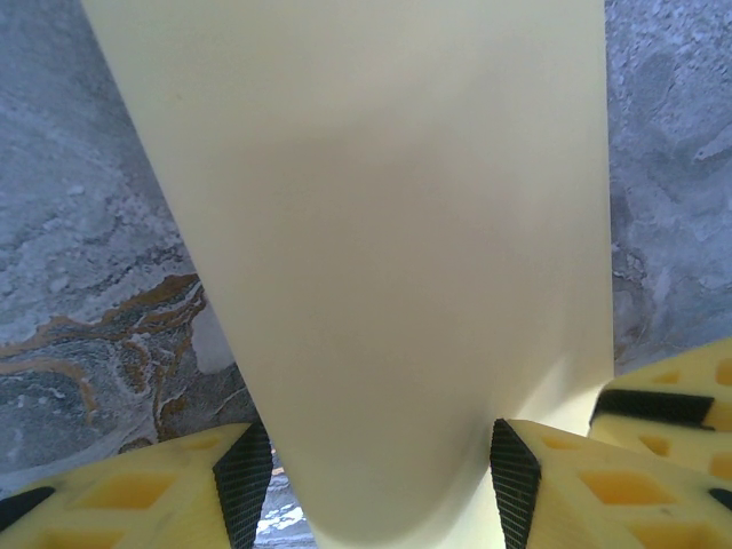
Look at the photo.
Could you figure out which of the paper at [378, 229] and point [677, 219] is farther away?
Point [677, 219], I'd say.
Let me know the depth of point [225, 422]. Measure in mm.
I'd say 88 millimetres.
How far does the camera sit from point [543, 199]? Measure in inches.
The depth is 3.7 inches.
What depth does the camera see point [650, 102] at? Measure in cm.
9.6 centimetres or so.
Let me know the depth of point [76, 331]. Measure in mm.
Roughly 74 millimetres.
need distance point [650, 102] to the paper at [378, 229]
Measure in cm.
Estimated: 6.7 centimetres.
